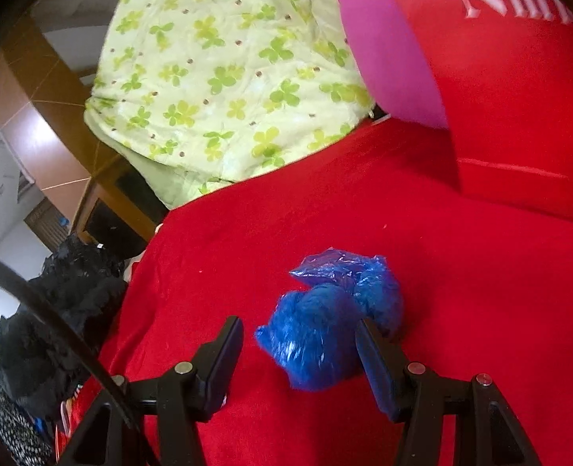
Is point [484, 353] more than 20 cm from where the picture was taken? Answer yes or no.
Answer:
no
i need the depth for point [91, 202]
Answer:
77.5 cm
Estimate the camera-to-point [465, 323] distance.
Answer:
12.3 cm
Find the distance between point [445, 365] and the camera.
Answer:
11.3 cm
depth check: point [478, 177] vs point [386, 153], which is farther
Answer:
point [386, 153]
